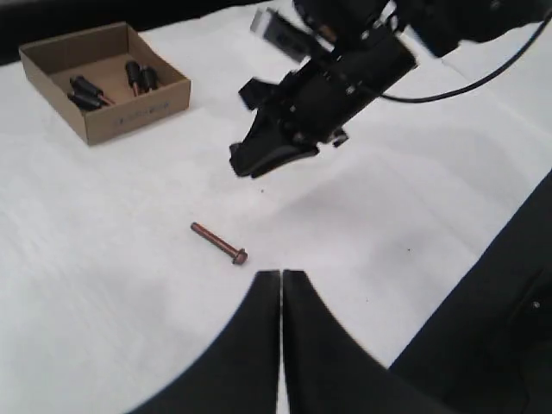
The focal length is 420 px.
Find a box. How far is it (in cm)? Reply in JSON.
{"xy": [129, 116], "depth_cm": 53.5}
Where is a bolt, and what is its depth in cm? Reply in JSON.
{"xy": [217, 242], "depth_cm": 47.2}
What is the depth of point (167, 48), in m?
0.677
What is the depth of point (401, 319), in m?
0.478
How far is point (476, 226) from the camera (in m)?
0.595
